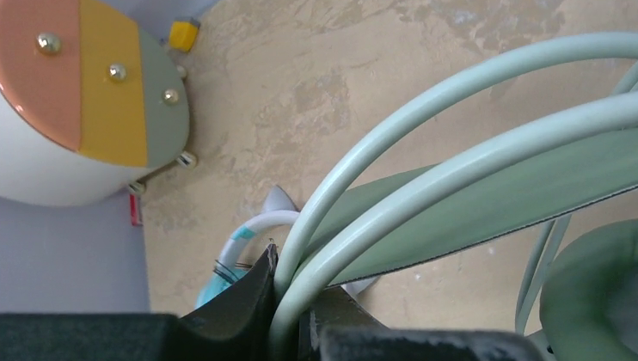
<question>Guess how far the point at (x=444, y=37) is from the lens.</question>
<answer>0.385 m</answer>
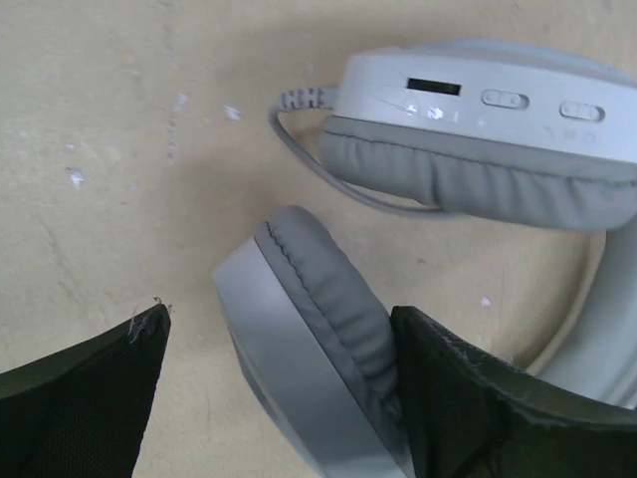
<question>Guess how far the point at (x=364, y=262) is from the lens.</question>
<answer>0.215 m</answer>
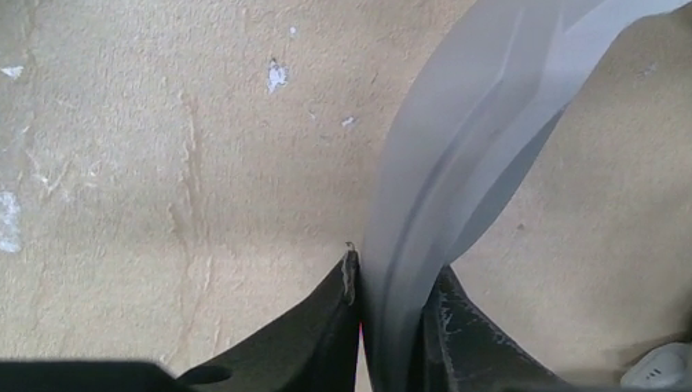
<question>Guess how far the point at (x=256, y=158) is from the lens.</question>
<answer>0.169 m</answer>
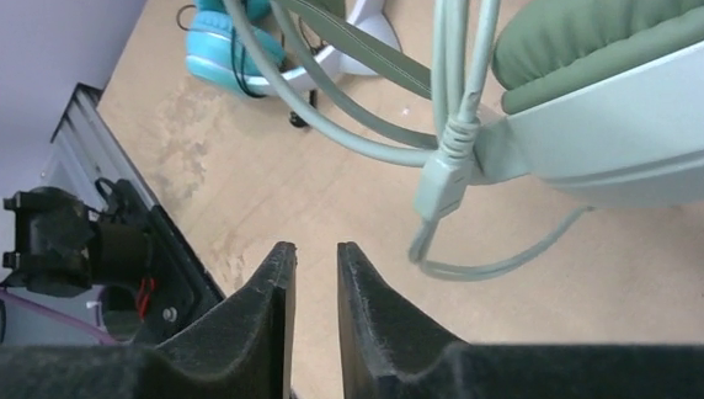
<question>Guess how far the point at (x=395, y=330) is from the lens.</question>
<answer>0.085 m</answer>
